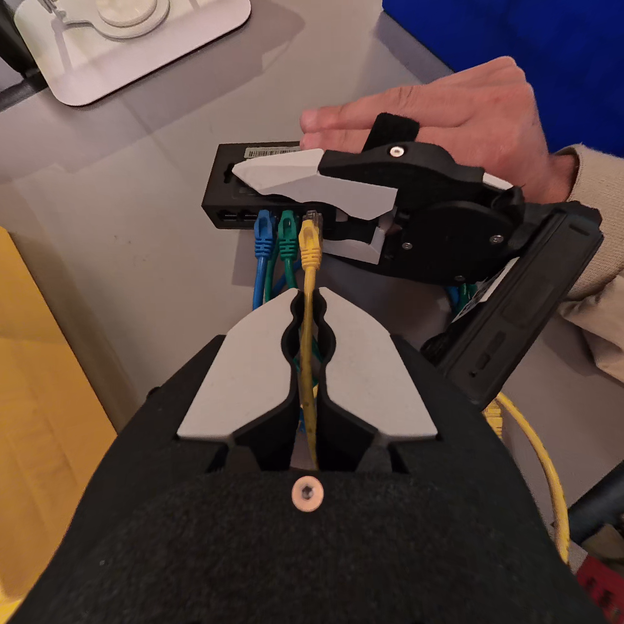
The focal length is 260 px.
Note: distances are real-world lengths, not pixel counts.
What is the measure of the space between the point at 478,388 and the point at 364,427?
6.5cm

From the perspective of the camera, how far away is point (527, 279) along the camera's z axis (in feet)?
0.38

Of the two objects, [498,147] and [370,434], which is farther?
[498,147]

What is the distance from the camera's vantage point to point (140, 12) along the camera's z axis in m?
0.27

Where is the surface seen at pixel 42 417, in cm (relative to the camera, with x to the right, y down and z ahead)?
(-16.2, 6.4, 15.8)

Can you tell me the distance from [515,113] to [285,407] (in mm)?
168

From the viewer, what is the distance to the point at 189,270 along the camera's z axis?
231 millimetres

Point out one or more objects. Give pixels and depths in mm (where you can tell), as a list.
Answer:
- white tray [141,64]: 269 mm
- green plug [288,234]: 158 mm
- grey table [118,209]: 244 mm
- loose yellow cord [547,473]
- blue plug [263,233]: 162 mm
- black switch [229,189]: 164 mm

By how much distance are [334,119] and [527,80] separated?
7.97 inches

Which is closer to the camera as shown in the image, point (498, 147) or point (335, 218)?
point (498, 147)

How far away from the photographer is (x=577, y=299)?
7.29 inches

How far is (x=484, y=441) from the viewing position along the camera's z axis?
0.06 m

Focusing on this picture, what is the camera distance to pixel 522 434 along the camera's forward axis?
0.649 feet

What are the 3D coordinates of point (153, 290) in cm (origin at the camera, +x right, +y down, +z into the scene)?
(-13.8, -1.9, 22.8)

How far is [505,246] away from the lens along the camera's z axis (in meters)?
0.13

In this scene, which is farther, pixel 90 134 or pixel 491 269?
pixel 90 134

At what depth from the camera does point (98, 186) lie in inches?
9.80

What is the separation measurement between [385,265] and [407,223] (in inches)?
1.75
